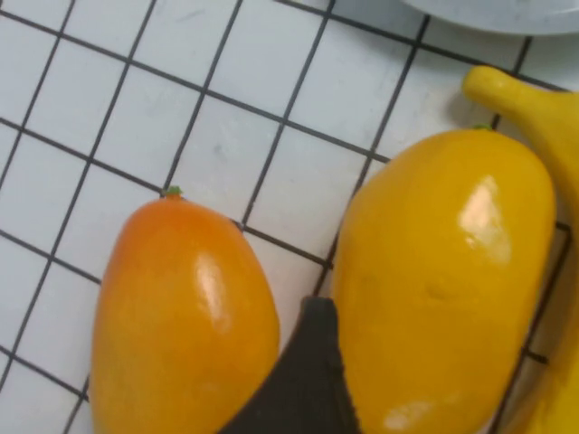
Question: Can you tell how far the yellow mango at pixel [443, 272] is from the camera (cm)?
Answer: 15.0

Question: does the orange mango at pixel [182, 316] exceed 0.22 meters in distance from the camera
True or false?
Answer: false

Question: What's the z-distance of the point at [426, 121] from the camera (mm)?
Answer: 219

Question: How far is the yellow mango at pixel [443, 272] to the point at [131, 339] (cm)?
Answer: 10.2

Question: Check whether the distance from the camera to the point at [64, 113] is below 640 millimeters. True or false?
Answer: true

